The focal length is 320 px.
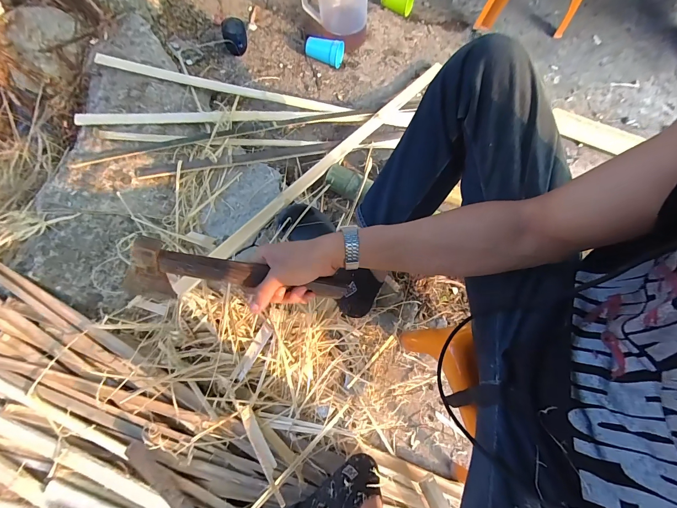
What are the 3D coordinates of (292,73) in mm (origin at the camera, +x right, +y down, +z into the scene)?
(-149, -587, 1026)

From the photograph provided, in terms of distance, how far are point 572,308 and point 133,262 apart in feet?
1.735

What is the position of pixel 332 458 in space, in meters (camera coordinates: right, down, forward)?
(-0.011, 0.425, 0.658)

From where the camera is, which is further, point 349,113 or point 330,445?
point 349,113

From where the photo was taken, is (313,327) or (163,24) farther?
(163,24)

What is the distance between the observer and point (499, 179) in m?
0.440

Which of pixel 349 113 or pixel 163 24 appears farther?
pixel 163 24

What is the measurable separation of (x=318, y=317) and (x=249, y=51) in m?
0.912

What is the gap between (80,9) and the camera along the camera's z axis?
0.956 meters

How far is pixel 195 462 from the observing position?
642mm

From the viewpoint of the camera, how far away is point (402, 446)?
684 mm

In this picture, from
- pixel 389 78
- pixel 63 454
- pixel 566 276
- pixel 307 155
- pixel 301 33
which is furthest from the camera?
pixel 301 33

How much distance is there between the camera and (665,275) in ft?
0.877

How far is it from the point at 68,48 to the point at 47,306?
2.669ft

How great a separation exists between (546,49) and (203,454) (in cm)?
151.4

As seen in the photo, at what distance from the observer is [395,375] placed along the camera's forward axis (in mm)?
719

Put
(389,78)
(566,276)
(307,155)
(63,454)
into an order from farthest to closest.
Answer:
(389,78) > (307,155) > (63,454) > (566,276)

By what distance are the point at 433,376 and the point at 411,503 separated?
248mm

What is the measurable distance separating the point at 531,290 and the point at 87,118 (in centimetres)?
106.2

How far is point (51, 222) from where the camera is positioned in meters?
0.735

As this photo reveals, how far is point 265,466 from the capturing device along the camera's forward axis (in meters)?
0.610

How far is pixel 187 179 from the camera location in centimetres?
82.2

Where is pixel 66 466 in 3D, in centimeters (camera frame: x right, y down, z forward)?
(-52.2, 40.7, 60.6)
